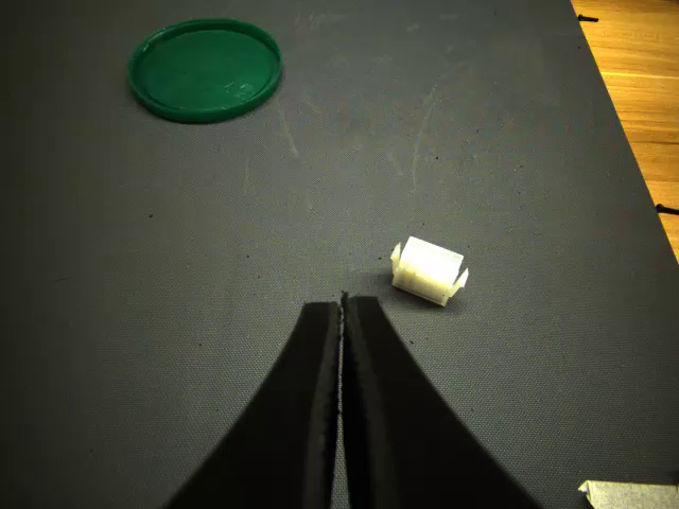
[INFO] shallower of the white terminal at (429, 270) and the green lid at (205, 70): The white terminal
